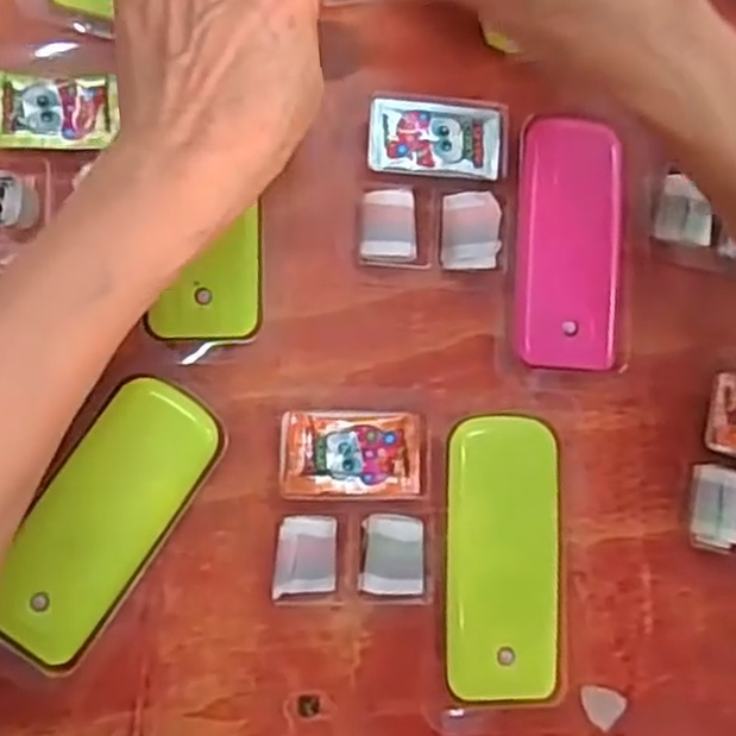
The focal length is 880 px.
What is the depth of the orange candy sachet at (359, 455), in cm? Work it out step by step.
Edge pixels: (279, 455), (421, 455)
Actual span parallel to the image plane ≈ 5.6 cm
Apparent span = 421 − 279 = 142 px
Depth = focal length × actual span / apparent span = 880 × 5.6 / 142 = 34.7 cm
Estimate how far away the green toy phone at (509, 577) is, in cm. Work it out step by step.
Edge pixels: (502, 415), (502, 705)
Actual span parallel to the image plane ≈ 11.3 cm
Apparent span = 705 − 415 = 290 px
Depth = focal length × actual span / apparent span = 880 × 11.3 / 290 = 34.3 cm
